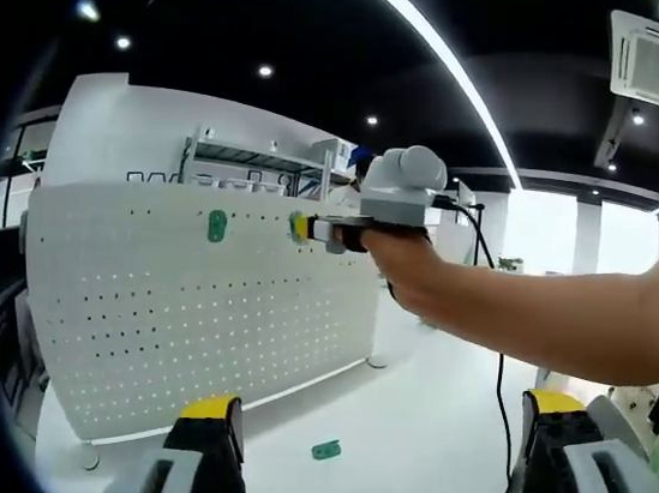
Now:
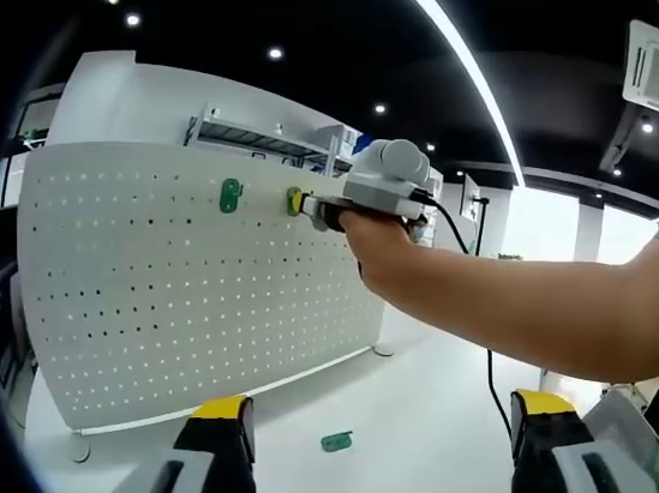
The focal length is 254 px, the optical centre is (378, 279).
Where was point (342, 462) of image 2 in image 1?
[333, 469]
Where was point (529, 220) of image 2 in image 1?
[528, 222]
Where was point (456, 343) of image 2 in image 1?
[451, 352]
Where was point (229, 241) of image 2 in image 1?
[220, 267]
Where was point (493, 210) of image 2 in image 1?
[490, 215]
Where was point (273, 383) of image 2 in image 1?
[269, 396]
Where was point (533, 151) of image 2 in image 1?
[527, 152]
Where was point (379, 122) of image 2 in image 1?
[371, 134]
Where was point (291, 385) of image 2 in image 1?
[286, 398]
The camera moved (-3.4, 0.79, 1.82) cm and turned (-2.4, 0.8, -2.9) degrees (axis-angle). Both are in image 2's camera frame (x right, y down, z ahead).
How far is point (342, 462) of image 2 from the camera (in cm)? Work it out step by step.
In image 1: (333, 469)
Lens distortion: too large to triangulate
Depth ≈ 27.2 cm
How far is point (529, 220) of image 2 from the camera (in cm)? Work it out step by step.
In image 1: (528, 222)
Lens distortion: too large to triangulate
Depth ≈ 477.3 cm
